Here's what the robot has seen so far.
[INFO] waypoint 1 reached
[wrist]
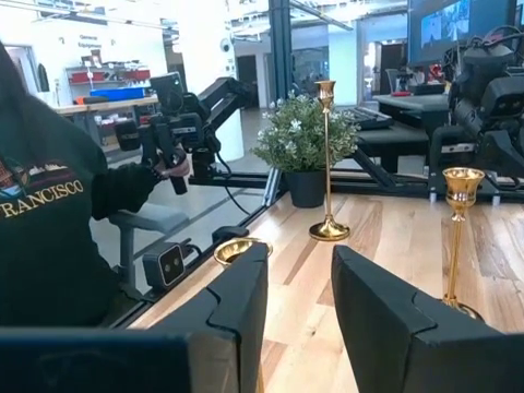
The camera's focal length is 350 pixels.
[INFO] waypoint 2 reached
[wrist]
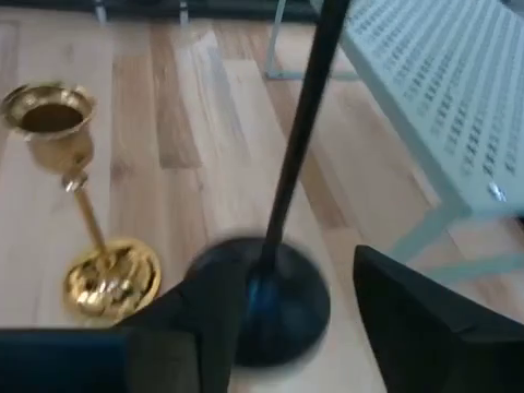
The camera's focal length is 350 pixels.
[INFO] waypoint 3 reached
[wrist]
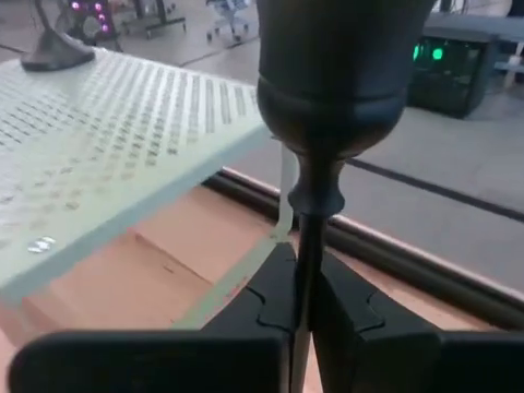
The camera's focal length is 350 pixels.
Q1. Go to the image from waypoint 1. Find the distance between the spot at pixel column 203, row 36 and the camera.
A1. 365.3 centimeters

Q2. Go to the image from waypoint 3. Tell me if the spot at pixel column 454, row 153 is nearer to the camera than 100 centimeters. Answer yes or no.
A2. No

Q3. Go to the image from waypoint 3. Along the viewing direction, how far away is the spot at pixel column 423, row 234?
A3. 152.4 centimeters

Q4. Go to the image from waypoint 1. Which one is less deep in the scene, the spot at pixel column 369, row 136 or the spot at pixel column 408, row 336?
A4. The spot at pixel column 408, row 336

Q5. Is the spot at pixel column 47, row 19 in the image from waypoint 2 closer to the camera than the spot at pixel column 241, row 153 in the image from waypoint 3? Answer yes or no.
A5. No

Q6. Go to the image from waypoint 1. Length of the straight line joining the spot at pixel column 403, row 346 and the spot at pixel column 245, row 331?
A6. 2.8 centimeters

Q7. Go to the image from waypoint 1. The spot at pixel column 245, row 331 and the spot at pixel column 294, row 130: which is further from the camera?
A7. The spot at pixel column 294, row 130

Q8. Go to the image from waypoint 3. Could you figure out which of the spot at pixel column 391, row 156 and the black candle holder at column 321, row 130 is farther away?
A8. The spot at pixel column 391, row 156

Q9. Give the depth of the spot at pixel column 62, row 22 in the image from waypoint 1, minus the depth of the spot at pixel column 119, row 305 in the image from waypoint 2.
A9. 330.2 centimeters

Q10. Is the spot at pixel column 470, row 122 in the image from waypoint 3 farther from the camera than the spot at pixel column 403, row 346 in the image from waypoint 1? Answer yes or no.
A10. Yes

